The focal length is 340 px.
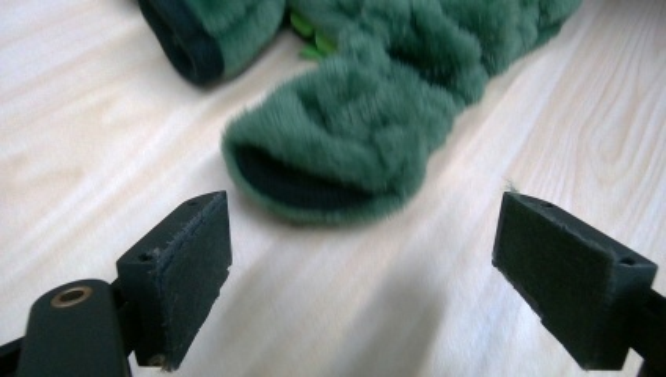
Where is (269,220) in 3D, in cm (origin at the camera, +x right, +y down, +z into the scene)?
(-2.4, 1.2, 12.6)

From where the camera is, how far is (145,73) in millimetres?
155

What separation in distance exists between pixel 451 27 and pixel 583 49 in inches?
4.37

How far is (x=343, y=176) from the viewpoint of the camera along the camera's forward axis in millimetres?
111

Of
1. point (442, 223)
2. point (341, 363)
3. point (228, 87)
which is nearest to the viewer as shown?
point (341, 363)

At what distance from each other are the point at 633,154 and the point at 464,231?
0.099 m

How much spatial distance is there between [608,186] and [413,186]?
3.87 inches

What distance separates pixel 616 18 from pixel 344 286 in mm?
240

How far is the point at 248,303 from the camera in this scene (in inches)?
4.39

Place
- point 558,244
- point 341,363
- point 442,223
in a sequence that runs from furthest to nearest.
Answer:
1. point 442,223
2. point 341,363
3. point 558,244

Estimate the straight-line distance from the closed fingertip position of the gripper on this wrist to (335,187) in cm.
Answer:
1.2

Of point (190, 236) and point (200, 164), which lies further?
point (200, 164)

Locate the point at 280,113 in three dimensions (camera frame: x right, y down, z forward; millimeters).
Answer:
(-18, -25, 113)

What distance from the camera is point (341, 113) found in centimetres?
11.7

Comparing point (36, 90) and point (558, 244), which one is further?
point (36, 90)

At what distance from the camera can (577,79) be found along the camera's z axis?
0.591ft

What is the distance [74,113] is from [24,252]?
60 millimetres

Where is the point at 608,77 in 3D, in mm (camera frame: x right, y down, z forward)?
(149, -60, 183)

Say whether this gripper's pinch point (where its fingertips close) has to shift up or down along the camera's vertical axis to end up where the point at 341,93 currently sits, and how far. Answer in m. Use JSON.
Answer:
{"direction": "up", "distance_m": 0.041}

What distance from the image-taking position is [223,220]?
3.31 inches

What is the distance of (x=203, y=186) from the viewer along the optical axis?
0.130 meters

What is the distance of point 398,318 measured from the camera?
0.113 meters

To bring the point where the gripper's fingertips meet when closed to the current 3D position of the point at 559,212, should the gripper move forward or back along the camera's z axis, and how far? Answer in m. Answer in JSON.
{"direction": "back", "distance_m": 0.041}

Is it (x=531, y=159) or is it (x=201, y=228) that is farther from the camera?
(x=531, y=159)

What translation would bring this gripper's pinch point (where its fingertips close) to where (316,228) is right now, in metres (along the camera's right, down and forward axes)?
(-0.016, 0.007, 0.013)

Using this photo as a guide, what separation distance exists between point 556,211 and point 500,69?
109 mm

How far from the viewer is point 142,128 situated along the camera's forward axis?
0.461 ft
